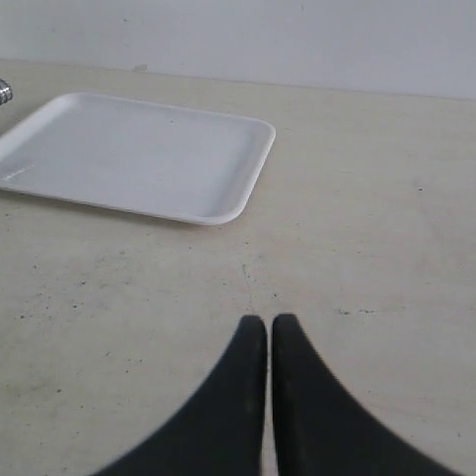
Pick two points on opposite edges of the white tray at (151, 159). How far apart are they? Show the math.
True size ≈ 26.2 cm
Edges: (2, 136), (257, 176)
Size in pixels = √((257 − 2)² + (176 − 136)²) = 258 px
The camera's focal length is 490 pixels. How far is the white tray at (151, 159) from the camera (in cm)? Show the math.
Distance from the camera = focal length × true size / size in pixels = 490 × 26.2 / 258 = 49.8 cm
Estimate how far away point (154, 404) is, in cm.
27.6
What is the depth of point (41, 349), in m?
0.302
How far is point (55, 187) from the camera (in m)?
0.439
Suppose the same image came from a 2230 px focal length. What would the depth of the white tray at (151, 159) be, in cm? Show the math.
Distance from the camera = focal length × true size / size in pixels = 2230 × 26.2 / 258 = 226.5 cm
